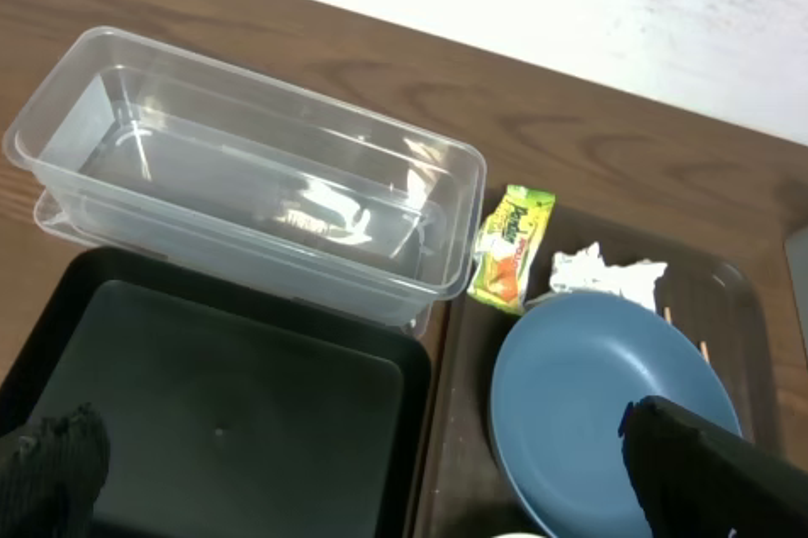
Fingertips: closer than 700 mm to the black tray at (x=258, y=394)?
a. No
b. Yes
b. Yes

Is the gripper currently to the right of the brown tray at (x=469, y=509), so that it must move left?
a. Yes
b. No
b. No

Check whether the white tissue sits less than 800 mm away from the jaw tips.
a. No
b. Yes
b. Yes

How far forward of the tool tip is the brown tray at (x=469, y=509), along the tool axis?
a. 89 mm
b. 196 mm
c. 939 mm
d. 429 mm
b. 196 mm

